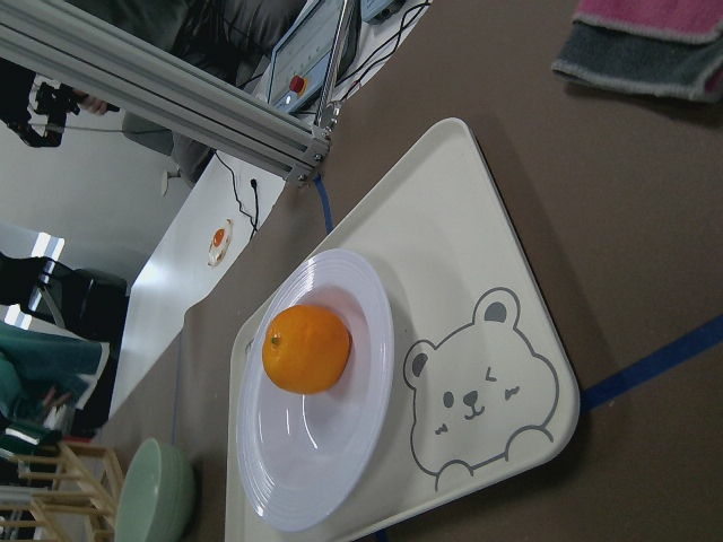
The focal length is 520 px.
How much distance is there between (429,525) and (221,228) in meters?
0.92

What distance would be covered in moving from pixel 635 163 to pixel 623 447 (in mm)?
147

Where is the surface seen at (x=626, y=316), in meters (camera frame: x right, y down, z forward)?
(0.132, 0.024, 0.260)

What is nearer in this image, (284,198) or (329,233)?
(329,233)

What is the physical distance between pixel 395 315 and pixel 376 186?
12.0cm

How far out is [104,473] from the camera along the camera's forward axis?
0.91 m

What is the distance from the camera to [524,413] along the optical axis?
288 millimetres

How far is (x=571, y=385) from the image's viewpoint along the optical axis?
26.5 centimetres

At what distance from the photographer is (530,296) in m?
0.31

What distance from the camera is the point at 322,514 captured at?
360 mm

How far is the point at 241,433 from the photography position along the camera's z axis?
1.712 ft

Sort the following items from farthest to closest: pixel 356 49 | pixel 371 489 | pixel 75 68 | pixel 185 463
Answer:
pixel 356 49
pixel 185 463
pixel 75 68
pixel 371 489

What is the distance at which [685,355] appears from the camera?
0.766ft

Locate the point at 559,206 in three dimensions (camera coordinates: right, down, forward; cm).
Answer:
(11.9, -3.8, 31.2)

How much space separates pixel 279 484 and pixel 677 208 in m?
0.37

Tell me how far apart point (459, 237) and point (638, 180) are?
0.414ft

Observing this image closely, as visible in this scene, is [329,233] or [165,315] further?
[165,315]

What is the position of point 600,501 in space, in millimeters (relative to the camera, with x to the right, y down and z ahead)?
(112, 109, 244)

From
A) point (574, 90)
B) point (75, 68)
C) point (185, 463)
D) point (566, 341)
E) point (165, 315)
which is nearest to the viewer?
point (566, 341)

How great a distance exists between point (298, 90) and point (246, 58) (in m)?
0.57

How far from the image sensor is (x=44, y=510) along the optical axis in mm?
859

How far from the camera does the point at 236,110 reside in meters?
0.53

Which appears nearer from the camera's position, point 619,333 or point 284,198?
point 619,333
